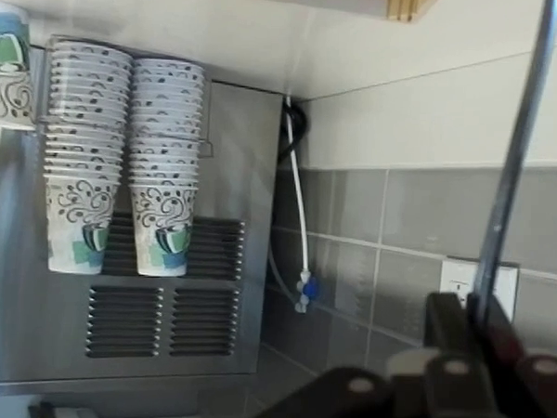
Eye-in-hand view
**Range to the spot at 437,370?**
Roughly 12.3 cm from the viewpoint.

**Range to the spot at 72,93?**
Roughly 85.0 cm from the viewpoint.

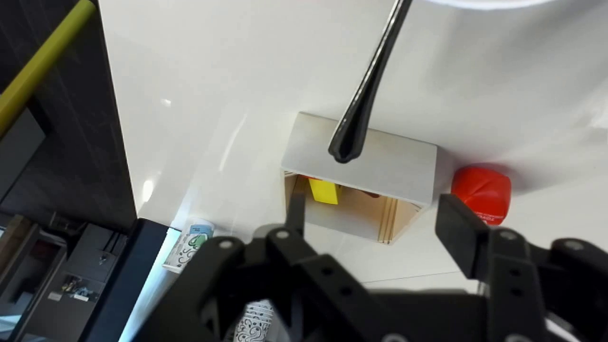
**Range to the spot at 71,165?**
Roughly 360.6 cm from the viewpoint.

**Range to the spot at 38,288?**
Roughly 555.0 cm from the viewpoint.

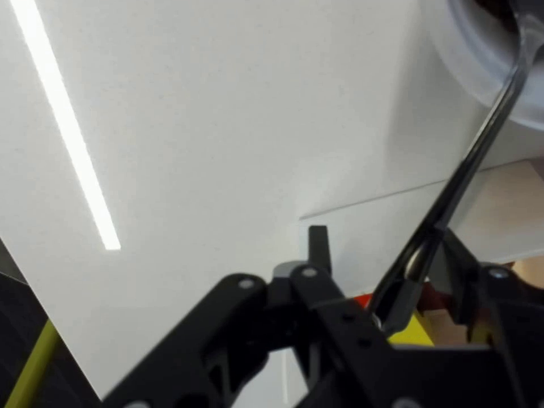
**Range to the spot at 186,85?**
Roughly 20.0 cm from the viewpoint.

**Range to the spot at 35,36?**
Roughly 18.7 cm from the viewpoint.

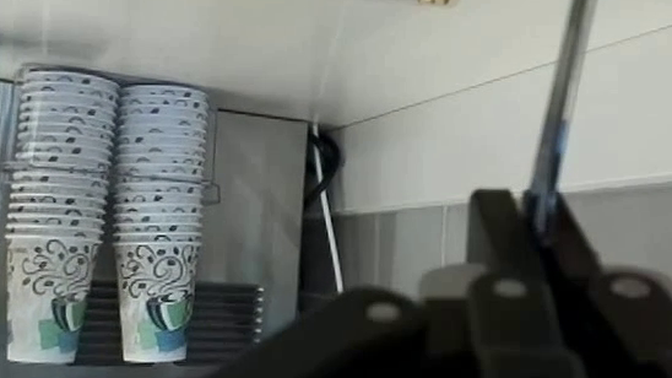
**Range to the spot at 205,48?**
Roughly 77.0 cm from the viewpoint.

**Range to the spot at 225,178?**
Roughly 107.3 cm from the viewpoint.

